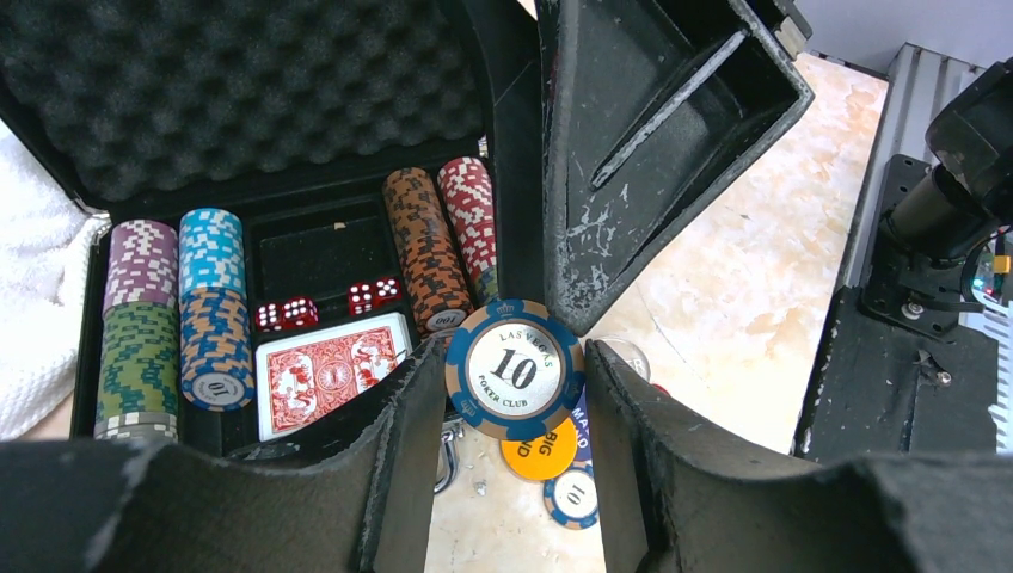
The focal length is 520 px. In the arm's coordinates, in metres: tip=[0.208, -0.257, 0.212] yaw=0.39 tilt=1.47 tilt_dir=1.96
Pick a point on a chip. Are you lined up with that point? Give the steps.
Chip: at (515, 355)
Spot straight below the gripper: (514, 353)
Offset right in the image ~ 0.000 m
Offset up in the image ~ -0.002 m
Image right, in the arm's axes = (cos(yaw), sin(yaw)) = (cos(0.39), sin(0.39)) = (0.925, 0.380)
Image up, in the arm's axes = (-sin(yaw), cos(yaw)) = (-0.380, 0.925)
Move = offset right * image right + offset up * image up = 0.000 * (0.925, 0.380) + (-0.002) * (-0.380, 0.925) = (0.001, -0.002) m
Goal = tip + move = (0.208, -0.257) + (0.001, -0.002) = (0.209, -0.259) m
Length of the move = sqrt(0.001**2 + (-0.002)**2) = 0.002 m
Lined up (within 0.02 m)? 0.002 < 0.02, so yes
